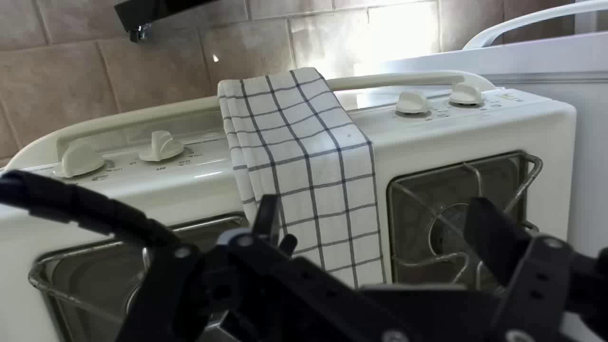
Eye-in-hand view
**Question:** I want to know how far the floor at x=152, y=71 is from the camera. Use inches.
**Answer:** 43.6 inches

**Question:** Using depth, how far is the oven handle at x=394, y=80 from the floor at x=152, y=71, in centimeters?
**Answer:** 85.5 centimeters

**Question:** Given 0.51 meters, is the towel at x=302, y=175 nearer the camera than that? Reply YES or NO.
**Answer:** YES

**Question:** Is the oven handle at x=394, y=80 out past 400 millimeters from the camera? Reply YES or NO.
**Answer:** YES

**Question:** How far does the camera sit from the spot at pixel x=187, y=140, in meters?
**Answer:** 0.457 meters

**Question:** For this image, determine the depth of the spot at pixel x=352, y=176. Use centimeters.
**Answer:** 40.7 centimeters

